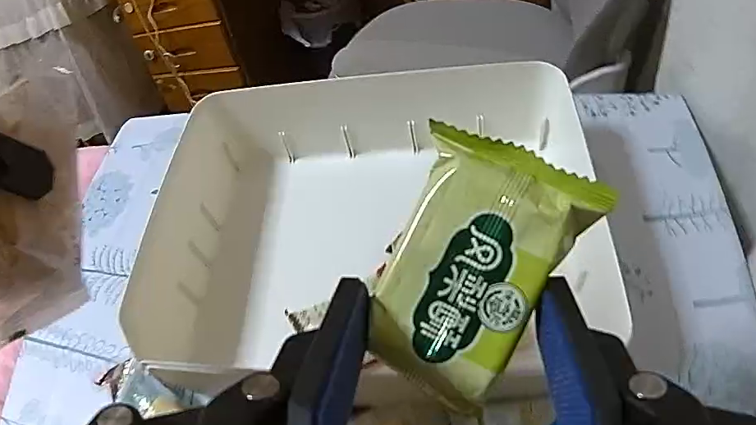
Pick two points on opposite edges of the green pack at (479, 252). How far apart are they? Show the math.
Actual size ≈ 6.1 cm
Endpoints: (420, 382), (528, 149)
Size in pixels = √((528 - 420)² + (382 - 149)²) = 257 px
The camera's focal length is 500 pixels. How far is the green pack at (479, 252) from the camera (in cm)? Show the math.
Distance = focal length · actual size / size in pixels = 500 · 6.1 / 257 = 11.9 cm
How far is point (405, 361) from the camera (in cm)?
10.8
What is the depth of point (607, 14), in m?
0.53
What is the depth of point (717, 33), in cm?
40.4
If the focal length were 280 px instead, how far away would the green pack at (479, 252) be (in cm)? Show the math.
Distance = focal length · actual size / size in pixels = 280 · 6.1 / 257 = 6.6 cm
